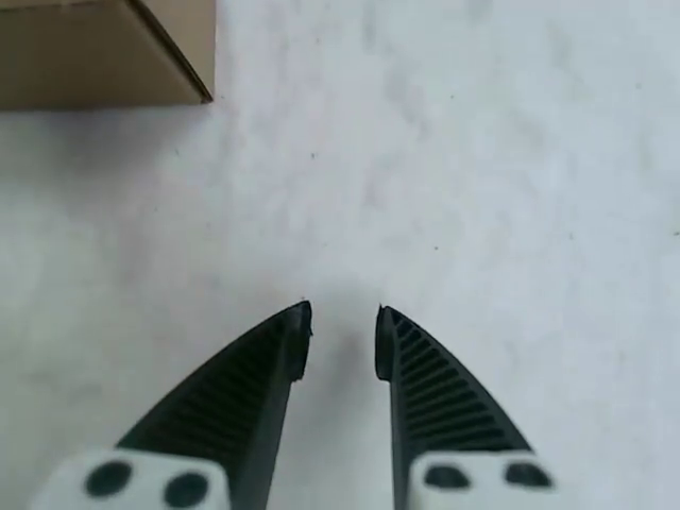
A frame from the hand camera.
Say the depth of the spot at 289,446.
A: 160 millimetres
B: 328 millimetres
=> A: 160 millimetres
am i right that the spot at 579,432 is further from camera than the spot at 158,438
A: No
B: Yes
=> B: Yes
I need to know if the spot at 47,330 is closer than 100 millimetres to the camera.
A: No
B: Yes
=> A: No
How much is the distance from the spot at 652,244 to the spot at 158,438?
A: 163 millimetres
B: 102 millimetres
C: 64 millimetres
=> A: 163 millimetres
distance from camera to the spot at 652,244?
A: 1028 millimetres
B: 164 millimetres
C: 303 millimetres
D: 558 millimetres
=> B: 164 millimetres
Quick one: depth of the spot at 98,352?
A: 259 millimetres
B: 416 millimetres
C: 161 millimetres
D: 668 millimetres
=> C: 161 millimetres
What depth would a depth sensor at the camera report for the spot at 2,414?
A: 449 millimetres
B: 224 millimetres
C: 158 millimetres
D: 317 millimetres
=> C: 158 millimetres
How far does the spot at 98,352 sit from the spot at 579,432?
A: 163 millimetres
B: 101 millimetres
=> A: 163 millimetres
